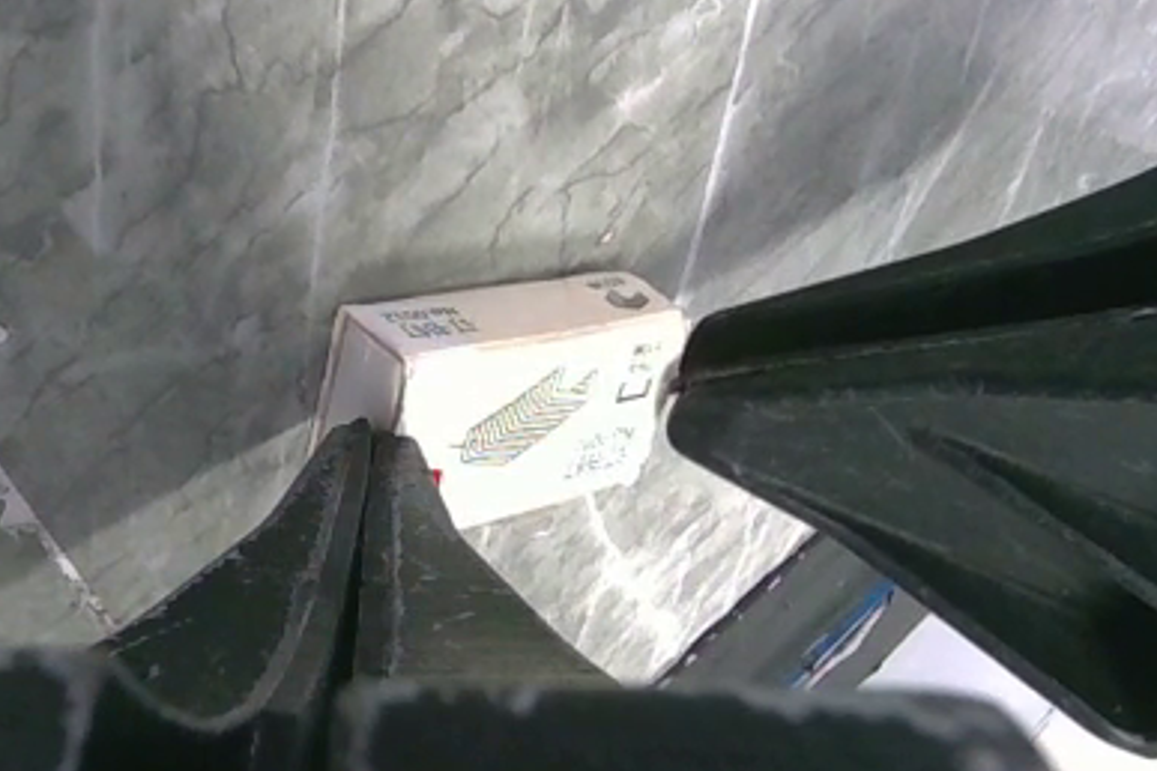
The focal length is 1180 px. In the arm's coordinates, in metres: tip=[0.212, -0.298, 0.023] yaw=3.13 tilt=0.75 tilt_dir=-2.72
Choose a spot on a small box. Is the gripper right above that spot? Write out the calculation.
Small box: pixel (524, 384)
Where the gripper would land: (319, 405)
Error right in the image ~ 0.022 m
Error up in the image ~ 0.003 m
Image right, in the arm's axes = (cos(yaw), sin(yaw)) = (cos(3.13), sin(3.13)) = (-1.000, 0.012)
Image up, in the arm's axes = (-sin(yaw), cos(yaw)) = (-0.012, -1.000)
Move = error right * image right + error up * image up = 0.022 * (-1.000, 0.012) + 0.003 * (-0.012, -1.000) = (-0.022, -0.003) m
Goal = tip + move = (0.212, -0.298) + (-0.022, -0.003) = (0.190, -0.301) m
Distance to move = sqrt((-0.022)**2 + (-0.003)**2) = 0.022 m
Lined up (within 0.02 m)? 0.022 >= 0.02, so no
